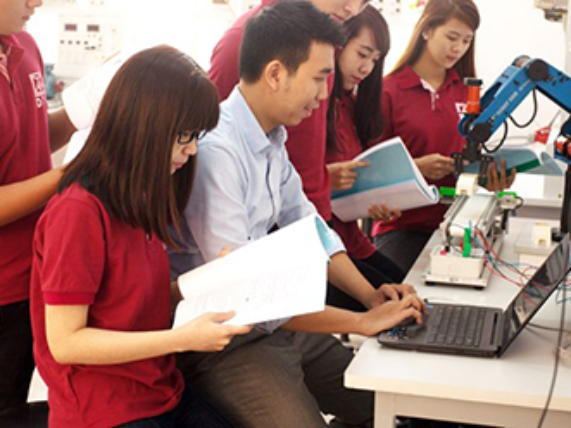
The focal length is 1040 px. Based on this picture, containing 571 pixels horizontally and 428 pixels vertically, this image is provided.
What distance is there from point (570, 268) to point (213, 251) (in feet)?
2.25

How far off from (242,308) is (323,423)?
36 centimetres

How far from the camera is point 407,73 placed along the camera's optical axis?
128 inches

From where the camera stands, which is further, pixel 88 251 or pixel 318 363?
pixel 318 363

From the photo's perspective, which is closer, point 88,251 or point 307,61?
point 88,251

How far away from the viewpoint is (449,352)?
1898mm

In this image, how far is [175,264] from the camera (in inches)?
83.1

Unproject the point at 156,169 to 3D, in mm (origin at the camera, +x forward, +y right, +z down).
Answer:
(1792, -221, -75)

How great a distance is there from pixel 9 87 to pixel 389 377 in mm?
962

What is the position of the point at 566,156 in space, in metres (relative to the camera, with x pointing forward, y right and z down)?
(2.58, 0.70, -0.14)

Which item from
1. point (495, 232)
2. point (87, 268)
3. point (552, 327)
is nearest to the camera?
point (87, 268)

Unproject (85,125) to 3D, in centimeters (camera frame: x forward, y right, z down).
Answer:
(212, -41, -18)

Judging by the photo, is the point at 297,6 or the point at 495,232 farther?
the point at 495,232

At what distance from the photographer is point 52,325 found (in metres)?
1.74

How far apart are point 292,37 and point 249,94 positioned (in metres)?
0.15

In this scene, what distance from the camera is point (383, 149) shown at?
9.20 ft

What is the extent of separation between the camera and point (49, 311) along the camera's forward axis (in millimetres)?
1739

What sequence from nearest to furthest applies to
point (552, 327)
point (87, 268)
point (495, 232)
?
point (87, 268) → point (552, 327) → point (495, 232)

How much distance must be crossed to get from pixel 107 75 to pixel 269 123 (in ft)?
1.14

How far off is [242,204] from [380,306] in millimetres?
336

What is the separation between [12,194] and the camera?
1976mm

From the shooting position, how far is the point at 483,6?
578 cm

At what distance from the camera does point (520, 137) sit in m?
4.88
